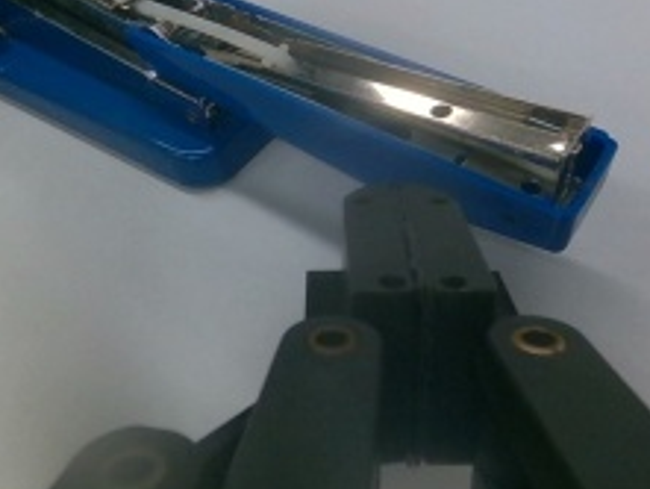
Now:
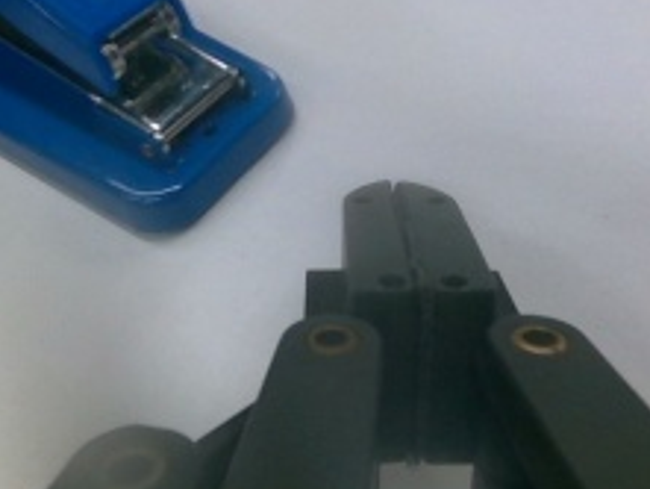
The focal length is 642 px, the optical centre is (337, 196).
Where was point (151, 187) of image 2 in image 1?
[193, 146]
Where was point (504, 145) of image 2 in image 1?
hidden
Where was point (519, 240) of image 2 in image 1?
hidden
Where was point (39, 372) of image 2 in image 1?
[98, 293]
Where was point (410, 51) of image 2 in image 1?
[410, 48]
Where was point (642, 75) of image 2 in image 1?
[610, 65]
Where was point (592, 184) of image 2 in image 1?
hidden
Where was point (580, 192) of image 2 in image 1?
hidden
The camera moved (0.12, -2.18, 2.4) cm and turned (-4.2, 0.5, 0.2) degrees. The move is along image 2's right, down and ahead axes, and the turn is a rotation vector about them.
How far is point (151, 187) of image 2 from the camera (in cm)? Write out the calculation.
Match in image 1: (193, 146)
Lens distortion: small
Without the rotation = (193, 146) rotated by (4.2, -0.5, -0.2) degrees = (186, 99)
Shift in y = 99 - 187 = -88 px
Pixels from centre = 99 - 196 = -97 px
Depth = (focal length * move down - pixels from centre * move ahead) / shift = (642 * (-2.18) - (-97) * 2.4) / (-88) = (-1399.56 - (-232.8)) / (-88) = -1166.76 / (-88) = 13.3 cm
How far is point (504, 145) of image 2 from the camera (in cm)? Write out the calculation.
Match in image 1: hidden, so can't triangulate
Depth by eye ~ 15.0 cm
